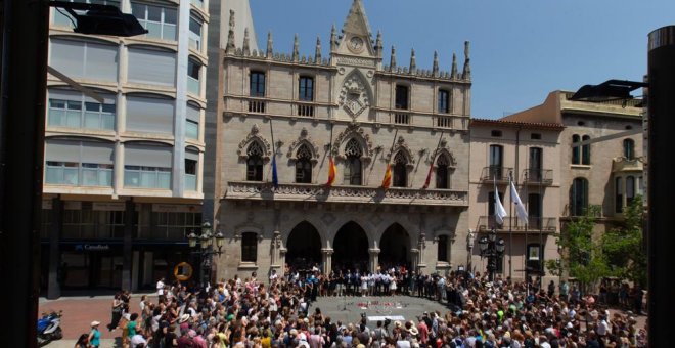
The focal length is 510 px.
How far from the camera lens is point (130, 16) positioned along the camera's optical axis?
471cm

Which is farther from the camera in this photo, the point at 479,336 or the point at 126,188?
the point at 126,188

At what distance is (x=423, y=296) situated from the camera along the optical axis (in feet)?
96.9

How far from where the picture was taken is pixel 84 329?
20.4 metres

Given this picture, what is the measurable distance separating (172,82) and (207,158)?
5501mm

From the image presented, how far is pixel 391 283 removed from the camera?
29.5m

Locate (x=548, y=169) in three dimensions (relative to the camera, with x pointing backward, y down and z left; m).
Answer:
(-38.06, -0.34, -15.70)

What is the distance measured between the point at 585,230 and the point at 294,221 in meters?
18.8

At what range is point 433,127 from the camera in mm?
35938

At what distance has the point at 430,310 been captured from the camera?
83.9 ft

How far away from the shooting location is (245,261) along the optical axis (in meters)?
32.2

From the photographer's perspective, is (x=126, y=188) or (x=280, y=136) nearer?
(x=126, y=188)

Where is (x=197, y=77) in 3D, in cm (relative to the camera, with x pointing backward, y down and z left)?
(-3028, -572, 826)

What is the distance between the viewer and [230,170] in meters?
32.1

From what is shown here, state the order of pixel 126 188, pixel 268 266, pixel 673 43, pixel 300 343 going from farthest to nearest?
pixel 268 266 > pixel 126 188 > pixel 300 343 > pixel 673 43

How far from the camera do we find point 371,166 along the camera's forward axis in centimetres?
3469

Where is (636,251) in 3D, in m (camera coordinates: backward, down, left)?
(-30.75, 4.64, -17.97)

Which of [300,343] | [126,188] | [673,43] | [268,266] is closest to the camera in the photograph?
[673,43]

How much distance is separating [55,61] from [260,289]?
50.9ft

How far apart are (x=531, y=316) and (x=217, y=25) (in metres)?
24.7

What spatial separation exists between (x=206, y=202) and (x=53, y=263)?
8.74 m

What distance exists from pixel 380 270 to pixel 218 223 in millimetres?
10843

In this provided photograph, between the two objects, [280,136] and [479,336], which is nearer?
[479,336]
